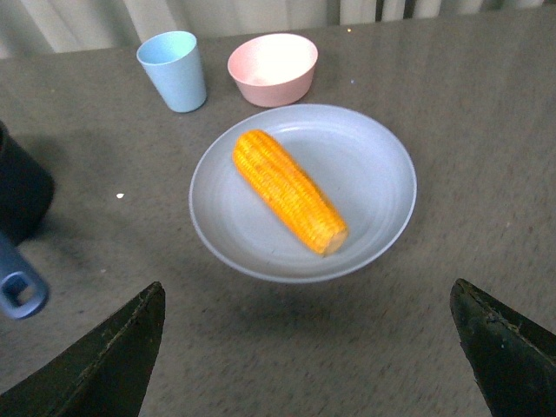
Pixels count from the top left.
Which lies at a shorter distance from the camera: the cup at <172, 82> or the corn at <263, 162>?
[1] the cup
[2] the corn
2
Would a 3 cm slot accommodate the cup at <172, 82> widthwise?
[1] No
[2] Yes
1
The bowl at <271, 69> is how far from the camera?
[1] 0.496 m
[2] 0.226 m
1
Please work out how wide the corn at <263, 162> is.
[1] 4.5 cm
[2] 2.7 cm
1
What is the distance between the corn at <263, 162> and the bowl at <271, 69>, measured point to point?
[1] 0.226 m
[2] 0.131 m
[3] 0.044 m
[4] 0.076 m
1
